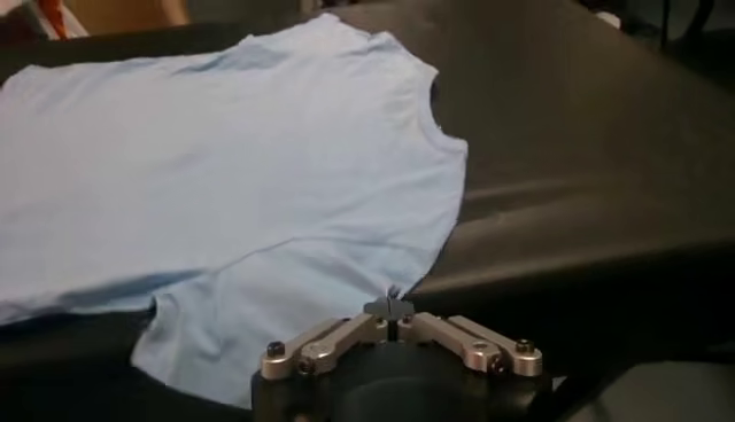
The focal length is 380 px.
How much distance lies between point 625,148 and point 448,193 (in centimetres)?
18.6

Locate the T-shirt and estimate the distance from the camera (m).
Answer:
[231, 161], 0.379 m

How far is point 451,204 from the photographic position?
32.1 centimetres

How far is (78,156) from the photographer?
0.402 meters

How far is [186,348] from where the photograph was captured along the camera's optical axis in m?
0.250

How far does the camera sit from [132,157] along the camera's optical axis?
15.52 inches

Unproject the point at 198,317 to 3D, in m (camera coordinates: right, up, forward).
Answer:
(-0.120, -0.070, 0.262)

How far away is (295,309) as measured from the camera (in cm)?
26.0

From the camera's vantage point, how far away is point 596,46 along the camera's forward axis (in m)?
0.503

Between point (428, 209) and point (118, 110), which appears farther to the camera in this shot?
point (118, 110)

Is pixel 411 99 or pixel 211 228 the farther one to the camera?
pixel 411 99

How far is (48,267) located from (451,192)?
334mm

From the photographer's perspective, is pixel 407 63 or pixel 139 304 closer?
pixel 139 304

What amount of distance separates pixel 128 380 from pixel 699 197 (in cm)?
46.2

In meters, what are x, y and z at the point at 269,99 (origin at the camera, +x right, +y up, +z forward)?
(-0.123, 0.144, 0.459)

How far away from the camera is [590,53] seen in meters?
0.492

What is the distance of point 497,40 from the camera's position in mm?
531

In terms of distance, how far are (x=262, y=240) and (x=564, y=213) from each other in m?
0.247
